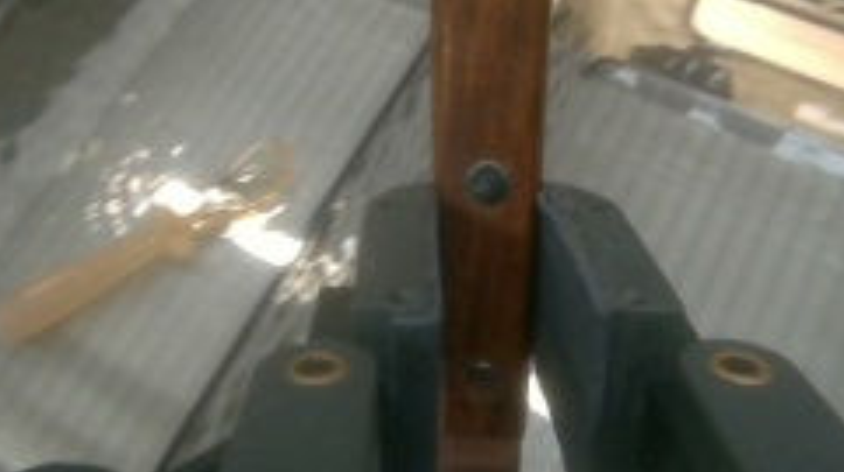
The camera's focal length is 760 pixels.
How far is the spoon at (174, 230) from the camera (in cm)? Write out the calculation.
Real size ≈ 13.0 cm
Edge pixels: (2, 335), (292, 159)
Size in the image = √((292 − 2)² + (335 − 159)²) = 339 px
Depth = focal length × real size ÷ size in the image = 760 × 13.0 ÷ 339 = 29.1 cm
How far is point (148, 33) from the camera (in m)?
0.349
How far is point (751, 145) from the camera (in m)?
0.303
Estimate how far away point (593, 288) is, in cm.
7.2
